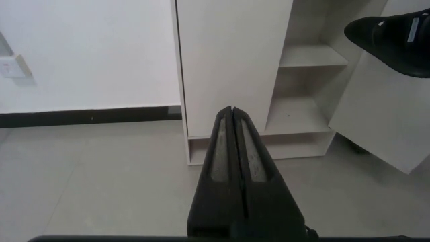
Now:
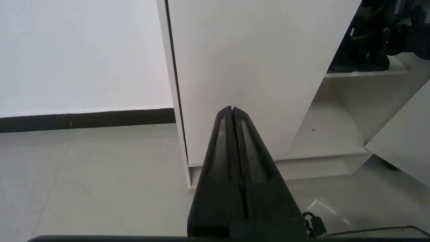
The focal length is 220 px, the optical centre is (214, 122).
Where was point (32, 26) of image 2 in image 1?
[77, 39]
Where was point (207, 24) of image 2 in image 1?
[202, 26]
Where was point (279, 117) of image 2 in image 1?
[253, 95]
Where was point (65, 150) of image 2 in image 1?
[87, 139]
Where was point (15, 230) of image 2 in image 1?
[48, 195]
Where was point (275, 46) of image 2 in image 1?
[244, 41]
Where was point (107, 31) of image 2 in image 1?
[130, 43]
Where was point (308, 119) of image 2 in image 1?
[281, 109]
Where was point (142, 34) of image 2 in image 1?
[155, 46]
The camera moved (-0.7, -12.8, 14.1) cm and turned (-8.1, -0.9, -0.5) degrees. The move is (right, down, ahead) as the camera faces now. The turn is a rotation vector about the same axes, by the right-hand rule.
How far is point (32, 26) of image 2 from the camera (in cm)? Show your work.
In image 1: (77, 39)
Lens distortion: small
Corrected for the turn = (77, 39) rotated by (8.1, 0.9, 0.5) degrees = (74, 1)
Parallax in x = 74 - 32 = 42 px
Pixels from centre = 74 - 214 = -140 px
Depth = (focal length * move right - pixels from centre * move ahead) / parallax = (220 * (-0.7) - (-140) * 14.1) / 42 = (-154 - (-1974)) / 42 = 1820 / 42 = 43.3 cm
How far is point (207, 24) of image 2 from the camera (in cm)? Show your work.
In image 1: (202, 26)
Lens distortion: small
Corrected for the turn = (202, 26) rotated by (8.1, 0.9, 0.5) degrees = (206, -14)
Parallax in y = -14 - 24 = -38 px
Pixels from centre = -14 - 122 = -136 px
Depth = (focal length * move down - pixels from centre * move ahead) / parallax = (220 * (-12.8) - (-136) * 14.1) / (-38) = (-2816 - (-1917.6)) / (-38) = -898.4 / (-38) = 23.6 cm
